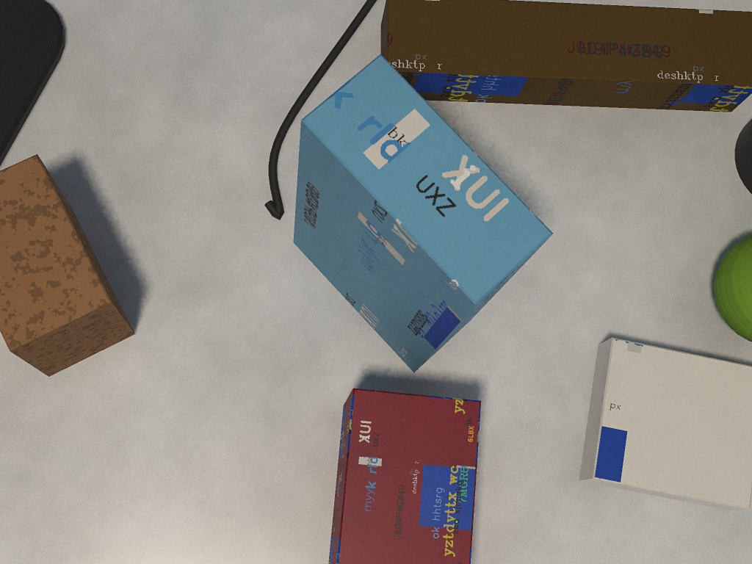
1. Compute the depth of the point at x=371, y=549 in camera coordinates.
Looking through the camera, the point at x=371, y=549 is about 0.469 metres away.
2. Compute the depth of the box at x=51, y=276 in camera coordinates.
Looking through the camera, the box at x=51, y=276 is about 0.472 metres away.
3. Compute the depth of the point at x=476, y=2 in camera coordinates.
Looking through the camera, the point at x=476, y=2 is about 0.570 metres away.
